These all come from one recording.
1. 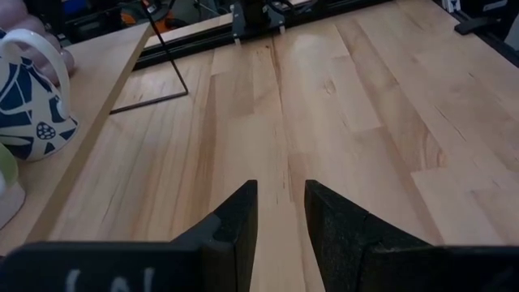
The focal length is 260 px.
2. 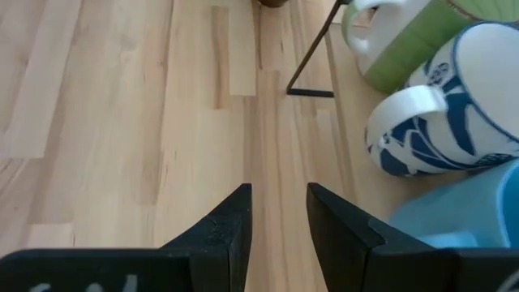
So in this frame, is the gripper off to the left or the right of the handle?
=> left
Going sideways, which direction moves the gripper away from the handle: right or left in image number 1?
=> right
